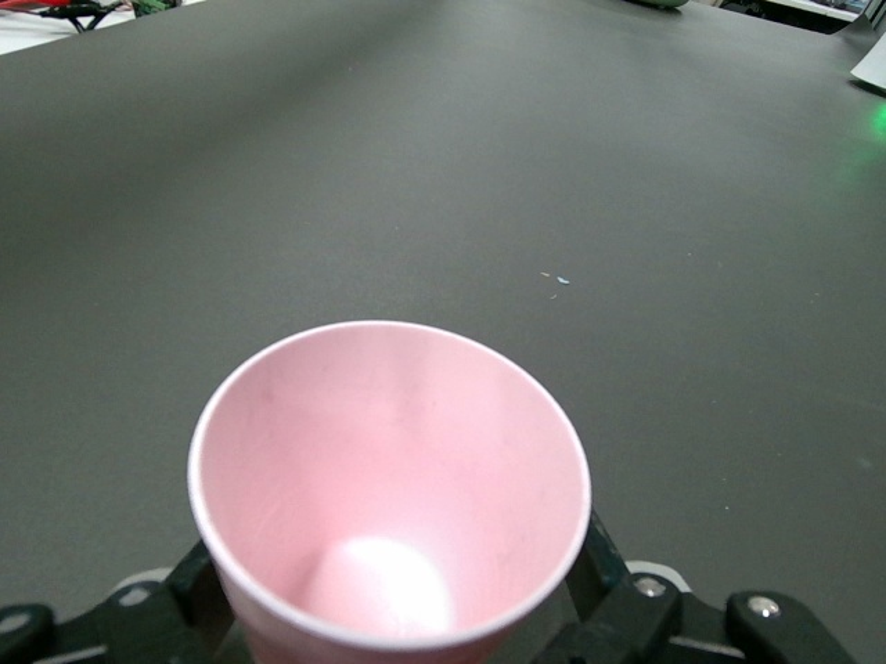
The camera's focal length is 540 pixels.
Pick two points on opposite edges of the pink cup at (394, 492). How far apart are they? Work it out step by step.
True size ≈ 7.5 cm
Edge pixels: (190, 492), (589, 492)
Size in pixels = 589 - 190 = 399 px
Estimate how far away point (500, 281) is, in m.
0.293
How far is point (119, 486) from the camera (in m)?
0.170
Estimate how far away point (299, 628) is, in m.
0.082
